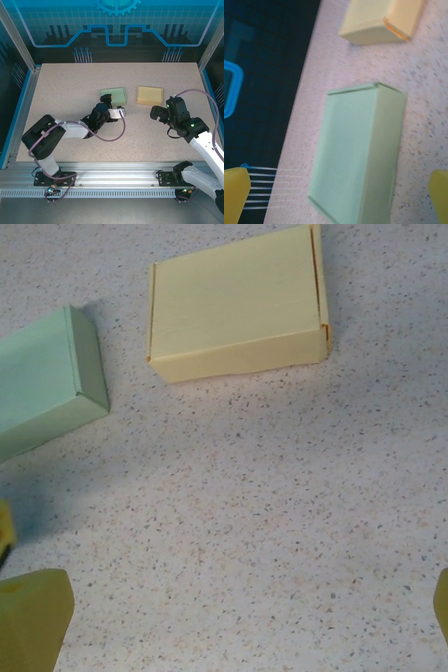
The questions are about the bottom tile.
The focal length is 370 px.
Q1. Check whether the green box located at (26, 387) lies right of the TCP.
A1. No

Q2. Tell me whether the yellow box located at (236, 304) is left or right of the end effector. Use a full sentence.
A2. In the photo, the yellow box located at (236, 304) is found to the left of the gripper.

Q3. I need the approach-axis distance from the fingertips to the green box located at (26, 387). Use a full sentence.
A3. The forward offset of the green box located at (26, 387) from the gripper's fingertips along the approach axis is 25.8 centimeters.

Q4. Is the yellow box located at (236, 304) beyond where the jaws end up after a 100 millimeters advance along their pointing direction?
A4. Yes

